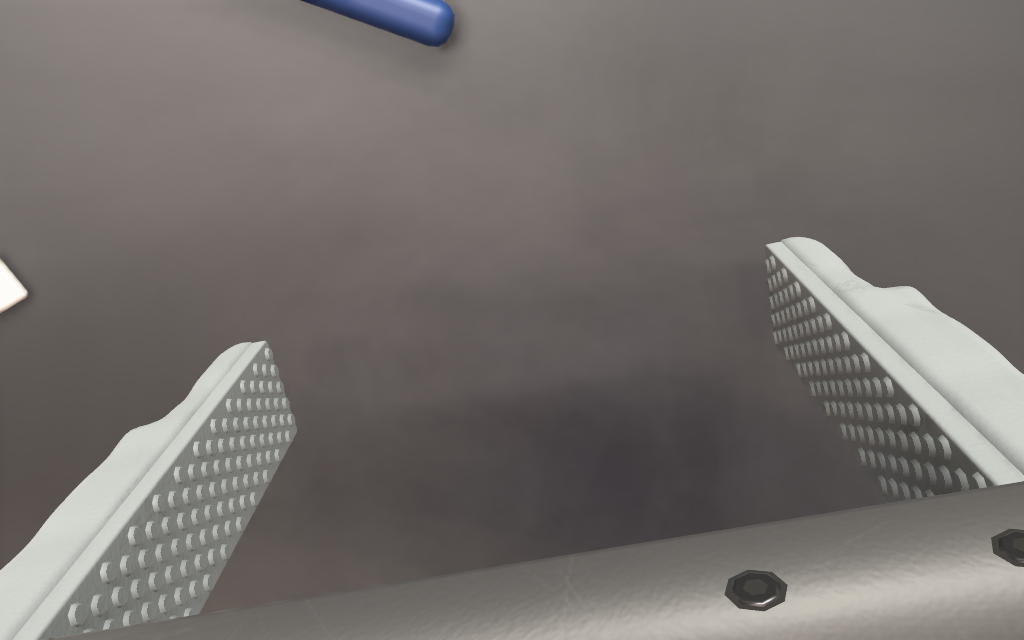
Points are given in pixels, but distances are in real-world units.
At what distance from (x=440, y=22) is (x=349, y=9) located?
0.023 m

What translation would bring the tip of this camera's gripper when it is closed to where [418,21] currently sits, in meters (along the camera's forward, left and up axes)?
(0.025, 0.025, 0.081)

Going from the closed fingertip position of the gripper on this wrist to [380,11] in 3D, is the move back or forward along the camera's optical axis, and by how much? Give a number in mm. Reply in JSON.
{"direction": "forward", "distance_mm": 24}

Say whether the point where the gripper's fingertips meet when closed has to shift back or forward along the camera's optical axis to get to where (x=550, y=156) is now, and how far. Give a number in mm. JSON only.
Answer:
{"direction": "forward", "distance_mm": 46}

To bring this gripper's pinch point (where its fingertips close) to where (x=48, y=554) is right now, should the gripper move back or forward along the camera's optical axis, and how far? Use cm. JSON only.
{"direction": "back", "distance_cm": 7.0}

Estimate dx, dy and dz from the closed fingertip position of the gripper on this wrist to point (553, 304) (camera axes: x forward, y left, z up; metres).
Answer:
(0.062, -0.011, 0.010)

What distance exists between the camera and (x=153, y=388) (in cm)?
26.1

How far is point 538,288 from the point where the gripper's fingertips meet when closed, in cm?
6.3

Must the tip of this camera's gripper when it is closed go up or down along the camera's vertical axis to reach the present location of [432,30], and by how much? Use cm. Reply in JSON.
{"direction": "up", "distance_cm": 7.9}

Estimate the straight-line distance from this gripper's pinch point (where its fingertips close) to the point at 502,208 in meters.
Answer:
0.064

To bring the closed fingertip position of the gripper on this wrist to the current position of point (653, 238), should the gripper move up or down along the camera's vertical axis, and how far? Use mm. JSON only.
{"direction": "up", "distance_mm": 29}

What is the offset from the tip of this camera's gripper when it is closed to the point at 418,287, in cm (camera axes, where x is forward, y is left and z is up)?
(6.1, 3.0, 1.5)

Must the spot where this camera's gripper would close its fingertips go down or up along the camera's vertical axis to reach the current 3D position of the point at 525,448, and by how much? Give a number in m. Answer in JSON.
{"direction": "down", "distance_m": 0.036}

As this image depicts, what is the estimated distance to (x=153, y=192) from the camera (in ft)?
0.781

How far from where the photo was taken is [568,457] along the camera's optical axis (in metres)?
0.267

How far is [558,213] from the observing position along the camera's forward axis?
0.780 ft

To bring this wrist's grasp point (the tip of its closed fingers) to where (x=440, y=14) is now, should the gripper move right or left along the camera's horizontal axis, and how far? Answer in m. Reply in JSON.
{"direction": "left", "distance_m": 0.020}

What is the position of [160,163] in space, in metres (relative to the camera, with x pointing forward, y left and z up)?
(0.235, 0.100, 0.044)
